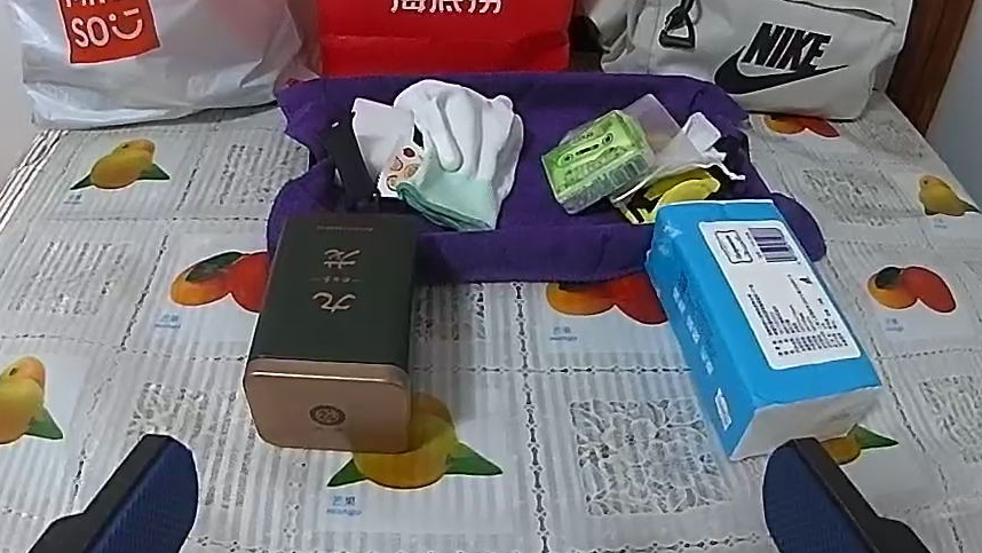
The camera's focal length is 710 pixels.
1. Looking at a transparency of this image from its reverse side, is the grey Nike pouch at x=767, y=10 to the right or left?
left
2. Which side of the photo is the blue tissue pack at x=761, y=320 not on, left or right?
left
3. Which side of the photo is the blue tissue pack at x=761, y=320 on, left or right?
right
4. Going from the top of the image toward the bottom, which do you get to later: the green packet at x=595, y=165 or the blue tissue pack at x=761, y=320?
the blue tissue pack
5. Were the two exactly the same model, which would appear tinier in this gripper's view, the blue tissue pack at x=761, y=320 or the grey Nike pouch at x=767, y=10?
the grey Nike pouch
